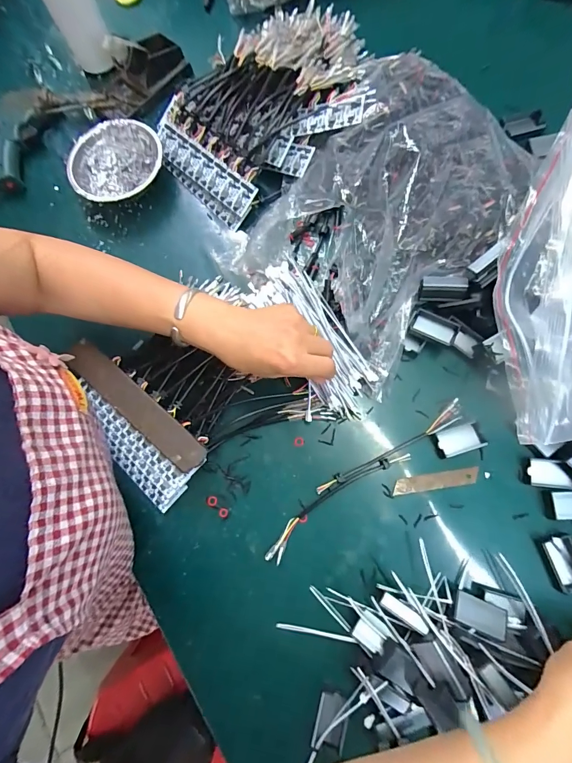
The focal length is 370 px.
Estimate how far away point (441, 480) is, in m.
0.413
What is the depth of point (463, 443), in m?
0.415
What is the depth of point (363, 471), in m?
0.412
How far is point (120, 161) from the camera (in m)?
0.488
